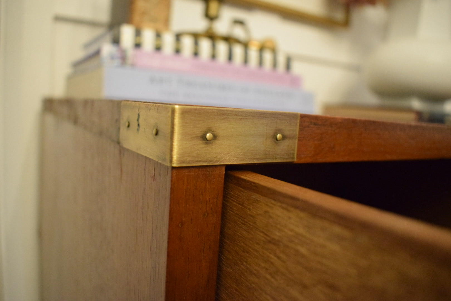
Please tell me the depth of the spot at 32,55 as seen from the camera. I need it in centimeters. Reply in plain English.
The distance from the camera to the spot at 32,55 is 65.6 cm.
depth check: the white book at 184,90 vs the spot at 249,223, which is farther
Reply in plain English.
In terms of distance to the camera, between the white book at 184,90 and the spot at 249,223 the larger belongs to the white book at 184,90.
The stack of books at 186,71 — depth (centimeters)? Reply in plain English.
The stack of books at 186,71 is at a depth of 58.0 cm.
